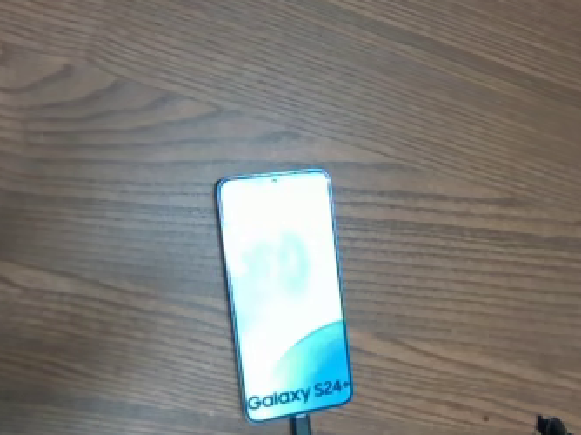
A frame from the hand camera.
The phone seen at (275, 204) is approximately 7.5cm in width.
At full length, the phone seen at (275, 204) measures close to 15.5cm.
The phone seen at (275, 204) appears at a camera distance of 36.0cm.
